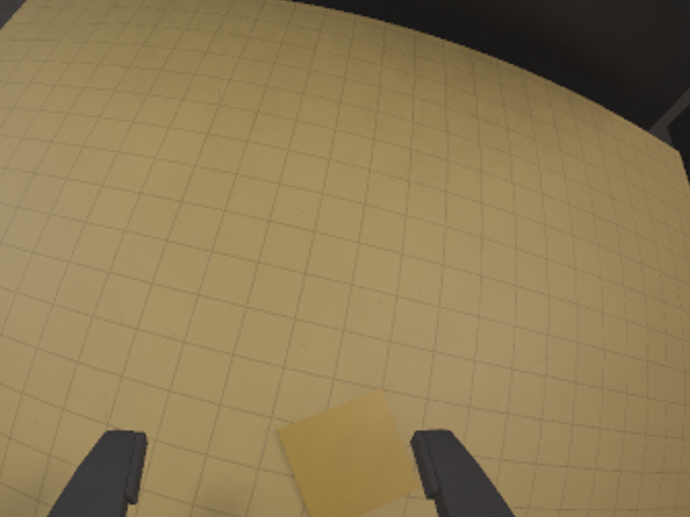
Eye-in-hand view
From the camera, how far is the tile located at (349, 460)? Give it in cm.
Close to 17 centimetres.
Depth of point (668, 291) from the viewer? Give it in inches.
About 10 inches from the camera.
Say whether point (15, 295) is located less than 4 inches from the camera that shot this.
Nope
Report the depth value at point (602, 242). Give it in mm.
Roughly 257 millimetres.
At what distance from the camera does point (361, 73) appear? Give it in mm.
Roughly 266 millimetres.
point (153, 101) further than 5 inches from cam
Yep
